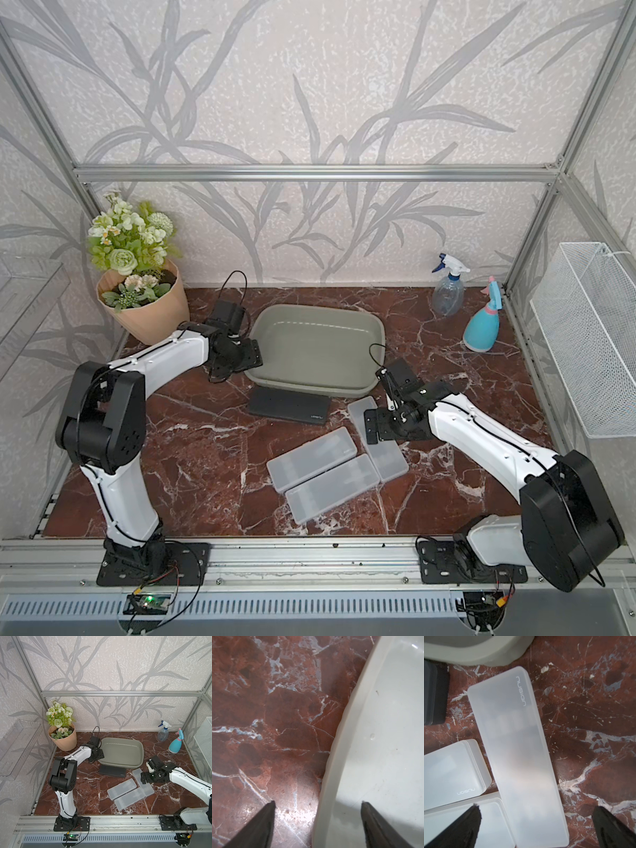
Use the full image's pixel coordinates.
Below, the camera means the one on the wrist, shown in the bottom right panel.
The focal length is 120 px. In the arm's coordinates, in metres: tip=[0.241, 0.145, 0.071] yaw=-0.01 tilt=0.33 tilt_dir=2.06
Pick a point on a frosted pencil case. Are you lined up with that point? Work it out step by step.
Frosted pencil case: at (517, 755)
Where the gripper would land: (543, 782)
Gap right in the image ≈ -0.029 m
Gap up in the image ≈ 0.029 m
Image right, in the arm's axes = (cos(yaw), sin(yaw)) = (cos(-0.01), sin(-0.01)) = (1.000, -0.010)
Image up, in the arm's axes = (-sin(yaw), cos(yaw)) = (0.010, 1.000)
Move = gap right × image right + gap up × image up = -0.029 × (1.000, -0.010) + 0.029 × (0.010, 1.000) = (-0.029, 0.029) m
Target = tip + move = (0.241, 0.145) + (-0.029, 0.029) = (0.212, 0.174) m
Length of the move = √((-0.029)² + 0.029²) = 0.041 m
Lined up (within 0.02 m)? 0.041 ≥ 0.02, so no
